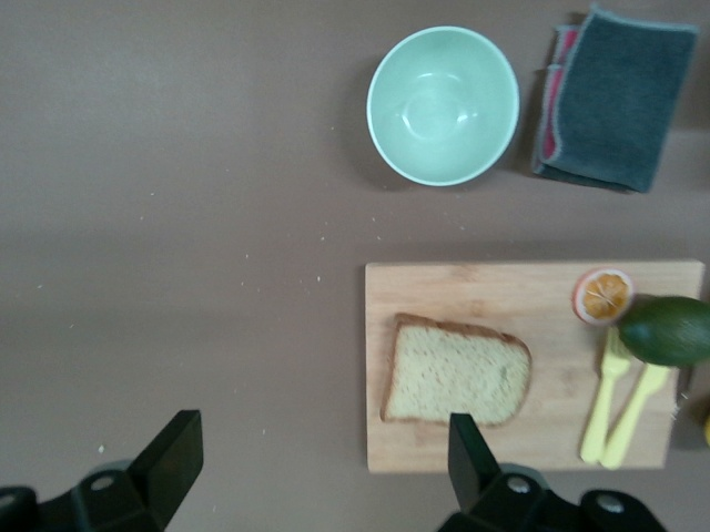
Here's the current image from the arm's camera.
How far should the hand move laterally to line up with the wooden cutting board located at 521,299? Maybe 17.5 cm right.
How far left/right, up/down and in/out from the fingertips is the orange slice located at 602,294? About 25.2 cm right, 0.5 cm up and 25.1 cm forward.
Report fingertip-to-avocado range. About 34.8 cm straight-line.
What's the approach-axis offset to the wooden cutting board from the fingertips? Around 25.8 cm to go.
